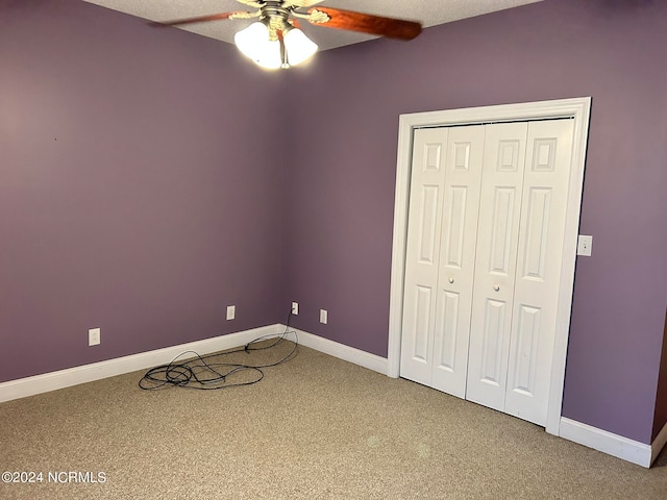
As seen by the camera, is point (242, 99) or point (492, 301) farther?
point (242, 99)

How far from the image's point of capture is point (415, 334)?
11.9 feet

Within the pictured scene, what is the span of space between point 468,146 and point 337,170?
3.94 ft

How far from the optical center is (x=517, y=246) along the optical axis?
304 cm

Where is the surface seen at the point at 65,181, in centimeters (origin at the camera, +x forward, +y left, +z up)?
(320, 181, 46)

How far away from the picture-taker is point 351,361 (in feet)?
13.2

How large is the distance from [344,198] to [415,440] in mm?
2013

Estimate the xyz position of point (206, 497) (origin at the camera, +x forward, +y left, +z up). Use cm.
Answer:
(222, 59, -116)

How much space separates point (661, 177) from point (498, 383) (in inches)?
62.2

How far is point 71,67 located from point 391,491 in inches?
128

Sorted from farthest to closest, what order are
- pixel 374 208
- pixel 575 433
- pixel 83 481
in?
1. pixel 374 208
2. pixel 575 433
3. pixel 83 481

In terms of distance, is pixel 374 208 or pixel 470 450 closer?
pixel 470 450

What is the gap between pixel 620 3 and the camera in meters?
2.54

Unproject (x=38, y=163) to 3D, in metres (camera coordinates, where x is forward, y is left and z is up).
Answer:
(3.08, 1.92, 0.57)

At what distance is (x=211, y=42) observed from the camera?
384cm

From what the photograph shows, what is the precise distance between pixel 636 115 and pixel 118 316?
3.60 metres

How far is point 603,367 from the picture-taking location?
8.93 ft

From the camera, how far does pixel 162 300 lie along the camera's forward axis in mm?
3785

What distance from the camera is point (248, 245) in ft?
14.1

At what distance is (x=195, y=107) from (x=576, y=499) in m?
3.61

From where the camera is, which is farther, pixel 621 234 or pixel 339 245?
pixel 339 245

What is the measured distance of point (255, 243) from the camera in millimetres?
4359

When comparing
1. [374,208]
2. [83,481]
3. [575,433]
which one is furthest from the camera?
[374,208]
